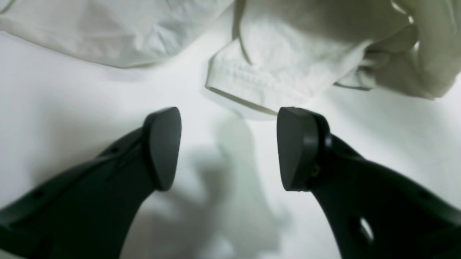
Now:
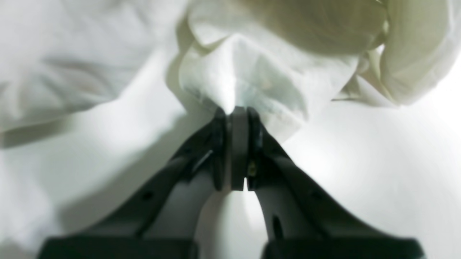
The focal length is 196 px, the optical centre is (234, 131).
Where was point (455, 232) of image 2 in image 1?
out of view
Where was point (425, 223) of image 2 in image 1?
[444, 177]
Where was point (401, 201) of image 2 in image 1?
[422, 158]
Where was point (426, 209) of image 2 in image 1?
[446, 167]
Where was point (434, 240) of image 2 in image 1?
[452, 191]
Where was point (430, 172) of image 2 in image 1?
[452, 142]
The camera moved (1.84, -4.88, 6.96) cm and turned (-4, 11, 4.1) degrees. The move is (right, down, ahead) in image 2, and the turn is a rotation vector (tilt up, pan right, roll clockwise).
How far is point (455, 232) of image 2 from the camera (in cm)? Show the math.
In image 1: out of view, so can't triangulate
Depth by eye ≈ 13.7 cm
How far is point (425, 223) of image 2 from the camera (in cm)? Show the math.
In image 1: (444, 177)
Lens distortion: too large to triangulate
Depth by eye ≈ 13.3 cm
